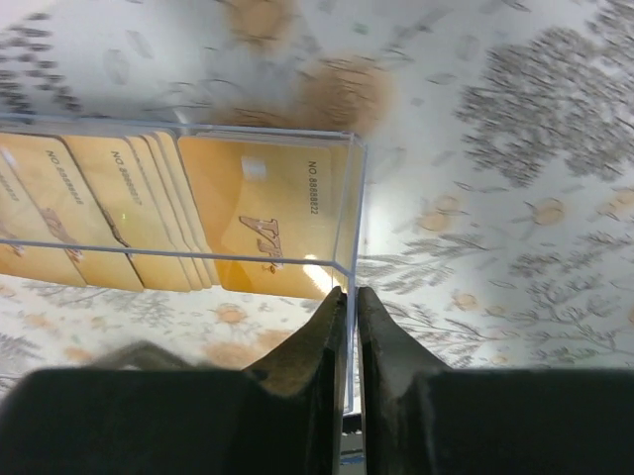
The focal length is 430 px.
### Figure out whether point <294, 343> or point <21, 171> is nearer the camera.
Point <294, 343> is closer.

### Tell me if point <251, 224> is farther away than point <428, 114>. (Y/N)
Y

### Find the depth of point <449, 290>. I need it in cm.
Around 21.6 cm.

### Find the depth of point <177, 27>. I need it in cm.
Its depth is about 13.9 cm.

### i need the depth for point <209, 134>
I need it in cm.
16.0 cm or so.

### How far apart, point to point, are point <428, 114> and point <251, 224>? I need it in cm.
approx 8.1 cm

